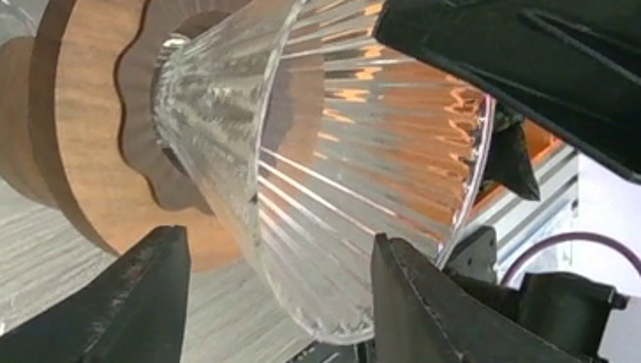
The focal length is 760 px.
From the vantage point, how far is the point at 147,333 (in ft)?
0.334

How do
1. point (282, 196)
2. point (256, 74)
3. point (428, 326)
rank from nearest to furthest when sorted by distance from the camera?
point (428, 326)
point (256, 74)
point (282, 196)

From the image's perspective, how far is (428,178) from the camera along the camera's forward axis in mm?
212

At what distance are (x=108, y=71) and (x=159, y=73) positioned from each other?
0.013 m

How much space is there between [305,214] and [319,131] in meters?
0.026

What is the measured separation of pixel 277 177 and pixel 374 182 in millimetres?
27

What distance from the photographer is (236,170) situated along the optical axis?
5.95 inches

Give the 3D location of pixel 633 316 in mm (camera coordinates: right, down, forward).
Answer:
(202, 87, 503)

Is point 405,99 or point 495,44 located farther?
point 405,99

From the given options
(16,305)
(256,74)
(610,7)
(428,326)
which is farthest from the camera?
(16,305)

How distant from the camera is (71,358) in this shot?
82 mm

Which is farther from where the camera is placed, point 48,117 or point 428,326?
point 48,117

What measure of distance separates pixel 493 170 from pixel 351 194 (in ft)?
1.150

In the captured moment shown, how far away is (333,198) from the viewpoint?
0.681 feet

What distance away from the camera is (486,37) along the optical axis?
0.612 ft

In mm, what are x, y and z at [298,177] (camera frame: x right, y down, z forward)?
(-6, -1, 209)

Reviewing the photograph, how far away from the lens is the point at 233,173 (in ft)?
0.501

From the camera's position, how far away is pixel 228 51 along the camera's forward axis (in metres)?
0.168

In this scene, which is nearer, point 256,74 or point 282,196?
point 256,74

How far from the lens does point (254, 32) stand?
6.33 inches

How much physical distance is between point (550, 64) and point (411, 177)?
0.048 metres

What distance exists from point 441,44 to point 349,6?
0.082 ft

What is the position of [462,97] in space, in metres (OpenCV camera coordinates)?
(0.038, -0.023, 0.208)
